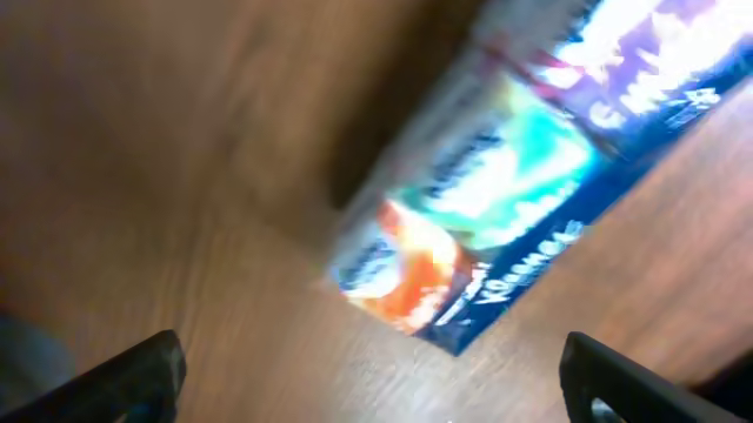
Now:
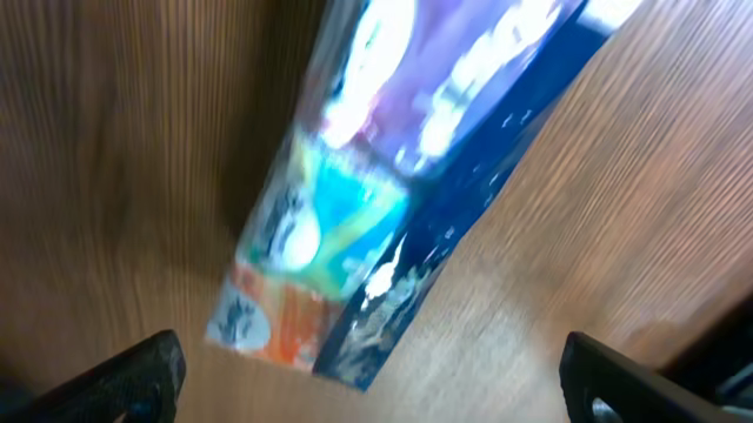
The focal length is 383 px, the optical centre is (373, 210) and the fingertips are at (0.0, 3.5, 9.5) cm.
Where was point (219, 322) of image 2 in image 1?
[341, 266]
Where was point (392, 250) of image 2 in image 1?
[565, 201]
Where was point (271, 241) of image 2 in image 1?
[442, 179]
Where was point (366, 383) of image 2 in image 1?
[459, 350]
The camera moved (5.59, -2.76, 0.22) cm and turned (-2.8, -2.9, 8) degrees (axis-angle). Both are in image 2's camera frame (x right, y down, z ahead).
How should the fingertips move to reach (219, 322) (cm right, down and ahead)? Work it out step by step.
Match in image 1: (341, 266)
Lens distortion: small
Corrected for the turn = (341, 266) rotated by (2.8, 2.9, -8) degrees = (367, 249)
Shift in x = 367 − 219 = 148 px
Pixels from centre = 367 − 373 = -6 px
Depth = (focal length × move right − pixels from centre × move ahead) ÷ shift = (383 × 5.59 − (-6) × 0.22) ÷ 148 = (2140.97 − (-1.32)) ÷ 148 = 2142.29 ÷ 148 = 14.5 cm
Right of the camera = (x − centre x) × depth ÷ focal length = (219 − 373) × 14.5 ÷ 383 = -5.8 cm
Down from the camera = (y − centre y) × depth ÷ focal length = (322 − 210) × 14.5 ÷ 383 = 4.2 cm
From the fingertips = (right, down, depth) − fingertips = (-5.8, 4.2, 14.5) − (0.0, 3.5, 9.5) = (-5.8, 0.7, 5.0) cm
Between the fingers? no
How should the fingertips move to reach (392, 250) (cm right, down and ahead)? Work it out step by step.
Match in image 1: (565, 201)
Lens distortion: small
Corrected for the turn = (565, 201) rotated by (2.8, 2.9, -8) degrees = (586, 153)
Shift in x = 586 − 392 = 194 px
Pixels from centre = 586 − 373 = 213 px
Depth = (focal length × move right − pixels from centre × move ahead) ÷ shift = (383 × 5.59 − 213 × 0.22) ÷ 194 = (2140.97 − 46.86) ÷ 194 = 2094.11 ÷ 194 = 10.8 cm
Right of the camera = (x − centre x) × depth ÷ focal length = (392 − 373) × 10.8 ÷ 383 = 0.5 cm
Down from the camera = (y − centre y) × depth ÷ focal length = (250 − 210) × 10.8 ÷ 383 = 1.1 cm
From the fingertips = (right, down, depth) − fingertips = (0.5, 1.1, 10.8) − (0.0, 3.5, 9.5) = (0.5, -2.4, 1.3) cm
Between the fingers? no
